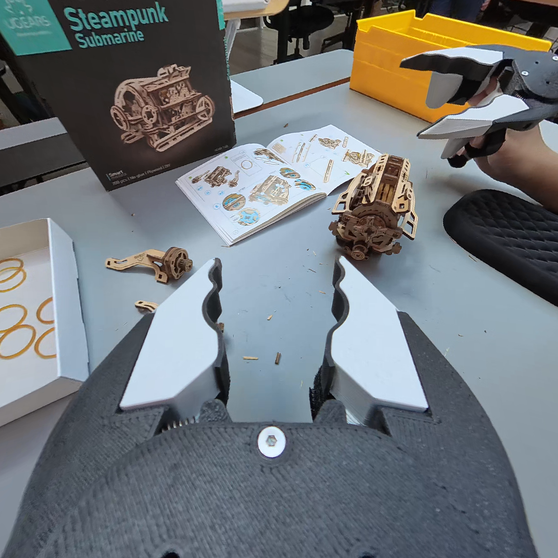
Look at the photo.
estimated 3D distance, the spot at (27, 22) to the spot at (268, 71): 511 millimetres
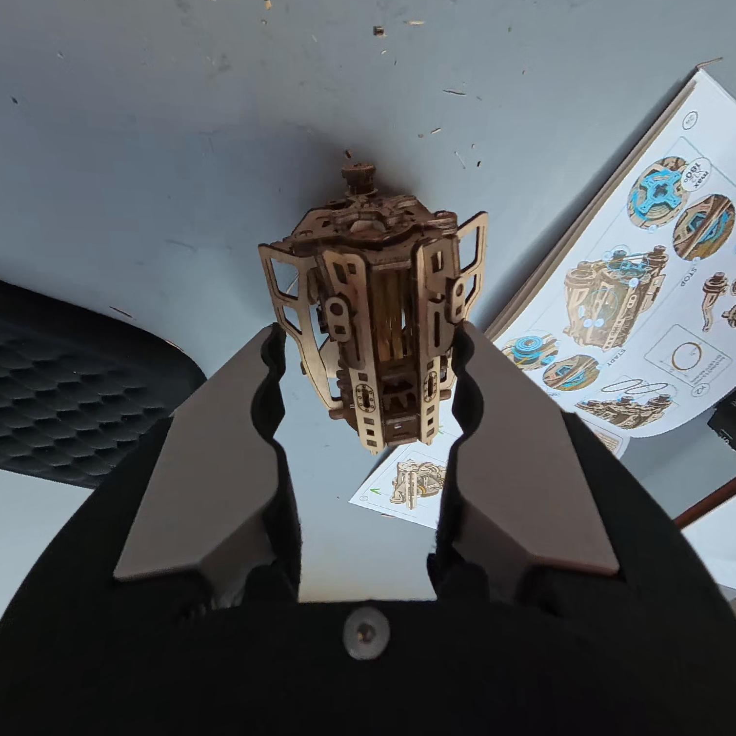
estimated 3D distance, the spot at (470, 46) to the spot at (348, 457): 231 millimetres
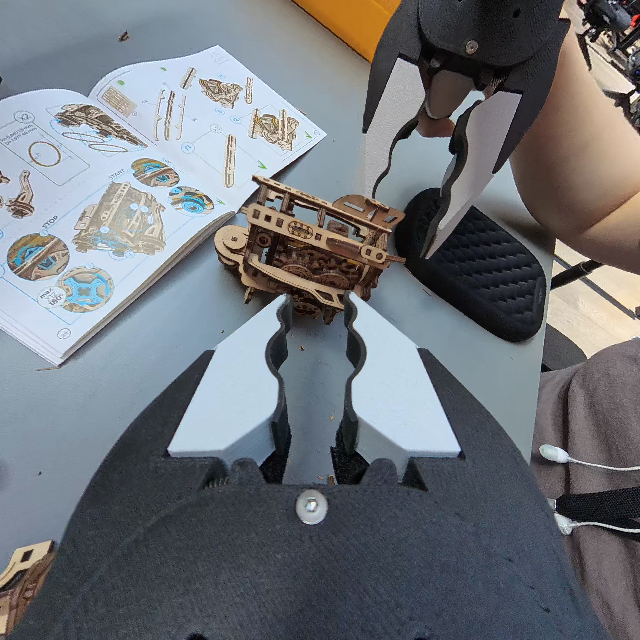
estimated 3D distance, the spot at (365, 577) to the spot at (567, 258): 2370 millimetres
